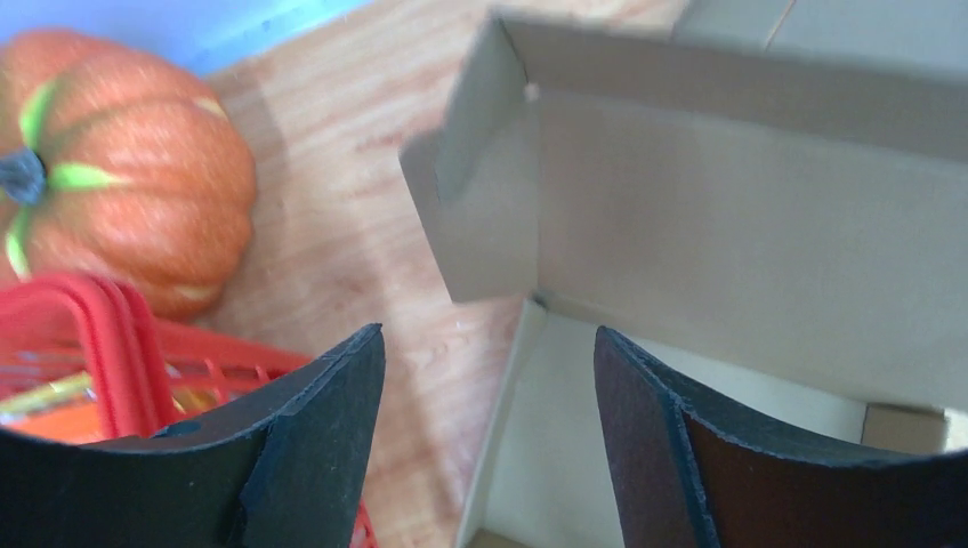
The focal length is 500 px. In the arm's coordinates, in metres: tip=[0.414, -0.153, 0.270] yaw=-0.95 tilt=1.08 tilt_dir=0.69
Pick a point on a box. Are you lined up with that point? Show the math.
Box: at (694, 182)
Where the gripper would land if lowered straight down: (525, 358)
Gap right in the image: about 0.076 m
Gap up in the image: about 0.064 m
Image right, in the arm's axes = (cos(yaw), sin(yaw)) = (cos(-0.95), sin(-0.95)) = (0.582, -0.813)
Image up, in the arm's axes = (-sin(yaw), cos(yaw)) = (0.813, 0.582)
Move = gap right * image right + gap up * image up = 0.076 * (0.582, -0.813) + 0.064 * (0.813, 0.582) = (0.096, -0.025) m
New position = tip + move = (0.414, -0.153) + (0.096, -0.025) = (0.510, -0.178) m
Distance to move = sqrt(0.096^2 + (-0.025)^2) = 0.099 m
Lined up (within 0.02 m)? 0.099 >= 0.02, so no
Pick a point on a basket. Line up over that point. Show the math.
Basket: at (112, 371)
Where the gripper would land if lowered straight down: (525, 358)
Gap right in the image: about -0.137 m
Gap up in the image: about -0.013 m
Image right, in the arm's axes = (cos(yaw), sin(yaw)) = (cos(-0.95), sin(-0.95)) = (0.582, -0.813)
Image up, in the arm's axes = (-sin(yaw), cos(yaw)) = (0.813, 0.582)
Move = gap right * image right + gap up * image up = -0.137 * (0.582, -0.813) + (-0.013) * (0.813, 0.582) = (-0.090, 0.104) m
New position = tip + move = (0.414, -0.153) + (-0.090, 0.104) = (0.324, -0.049) m
Distance to move = sqrt((-0.090)^2 + 0.104^2) = 0.138 m
Lined up before moving (within 0.02 m)? 0.138 >= 0.02, so no
